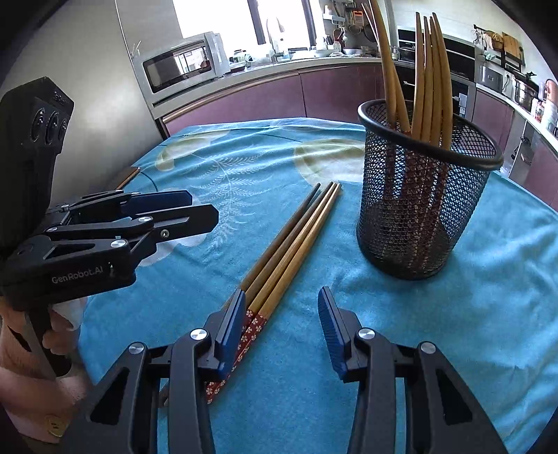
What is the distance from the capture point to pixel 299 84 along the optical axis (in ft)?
2.907

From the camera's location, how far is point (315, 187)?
0.205 meters

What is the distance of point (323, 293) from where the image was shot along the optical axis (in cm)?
11.4

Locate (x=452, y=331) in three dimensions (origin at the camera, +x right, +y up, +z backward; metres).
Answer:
(0.112, -0.059, -0.096)

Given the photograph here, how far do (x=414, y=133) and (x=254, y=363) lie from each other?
0.177m

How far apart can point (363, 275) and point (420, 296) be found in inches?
1.76

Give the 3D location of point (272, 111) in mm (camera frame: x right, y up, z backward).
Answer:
(-37, 610, -870)

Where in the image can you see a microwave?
(185, 66)

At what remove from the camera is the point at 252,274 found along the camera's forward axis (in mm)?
152

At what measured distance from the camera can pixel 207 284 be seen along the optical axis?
0.158 meters

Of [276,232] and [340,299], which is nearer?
[340,299]

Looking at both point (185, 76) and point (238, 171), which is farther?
point (185, 76)

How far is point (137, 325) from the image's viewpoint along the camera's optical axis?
14.1 centimetres

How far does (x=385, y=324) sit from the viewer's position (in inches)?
4.49

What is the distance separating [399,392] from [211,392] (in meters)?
0.110

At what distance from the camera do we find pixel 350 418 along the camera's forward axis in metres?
0.083

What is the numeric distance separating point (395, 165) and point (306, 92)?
3.798 ft

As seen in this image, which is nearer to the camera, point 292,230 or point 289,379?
point 289,379
